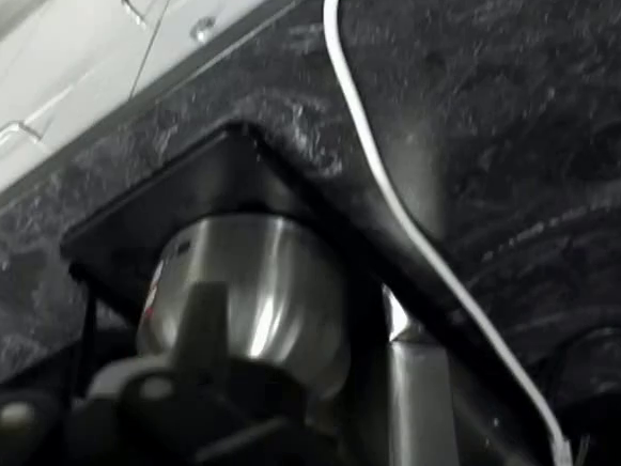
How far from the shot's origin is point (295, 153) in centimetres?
66.1

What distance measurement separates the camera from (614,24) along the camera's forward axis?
0.57 metres

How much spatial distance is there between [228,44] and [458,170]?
21.8 centimetres

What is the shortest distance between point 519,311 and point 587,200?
0.15 meters

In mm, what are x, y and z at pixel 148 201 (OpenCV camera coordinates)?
(-145, -28, 693)

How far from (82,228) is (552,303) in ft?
1.47

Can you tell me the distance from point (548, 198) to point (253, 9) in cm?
29.6

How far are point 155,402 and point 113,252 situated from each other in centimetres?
64.5

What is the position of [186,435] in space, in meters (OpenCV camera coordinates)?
(-0.016, 0.027, 0.104)

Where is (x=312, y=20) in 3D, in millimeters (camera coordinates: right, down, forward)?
(1, -158, 582)

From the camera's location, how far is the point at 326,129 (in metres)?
0.65

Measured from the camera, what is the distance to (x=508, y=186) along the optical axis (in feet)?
2.21

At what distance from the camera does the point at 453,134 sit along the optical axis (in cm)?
63.7

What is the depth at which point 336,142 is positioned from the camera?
65.3 cm

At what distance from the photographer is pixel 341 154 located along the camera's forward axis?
661mm

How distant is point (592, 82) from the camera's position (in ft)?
1.97

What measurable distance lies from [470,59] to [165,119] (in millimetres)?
249

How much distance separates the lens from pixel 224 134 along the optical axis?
2.071 ft
